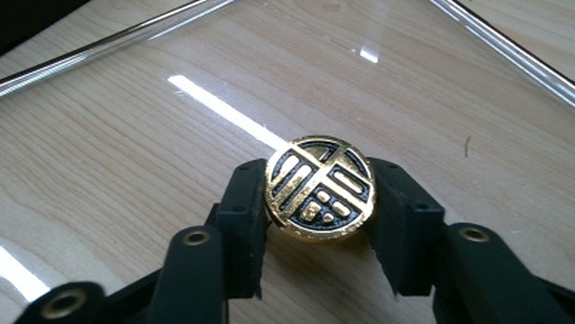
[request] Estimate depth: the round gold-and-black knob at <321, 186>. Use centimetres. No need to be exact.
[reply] 8 centimetres
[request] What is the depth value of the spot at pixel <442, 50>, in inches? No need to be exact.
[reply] 6 inches
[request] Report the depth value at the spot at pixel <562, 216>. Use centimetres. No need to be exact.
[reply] 11 centimetres
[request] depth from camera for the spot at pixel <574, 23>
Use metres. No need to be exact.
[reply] 0.16 metres
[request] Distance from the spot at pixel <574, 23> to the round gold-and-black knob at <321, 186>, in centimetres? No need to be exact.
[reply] 18 centimetres
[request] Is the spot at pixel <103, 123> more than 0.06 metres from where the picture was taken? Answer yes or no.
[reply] Yes
